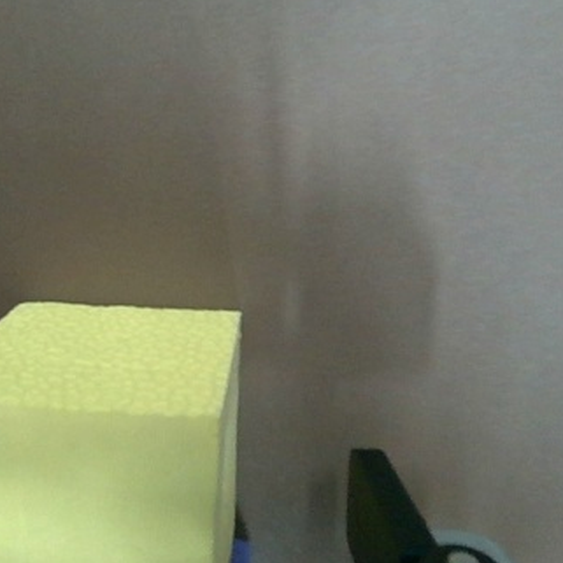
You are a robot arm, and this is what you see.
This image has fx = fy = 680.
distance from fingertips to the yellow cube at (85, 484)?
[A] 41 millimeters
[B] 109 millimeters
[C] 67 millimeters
[A]
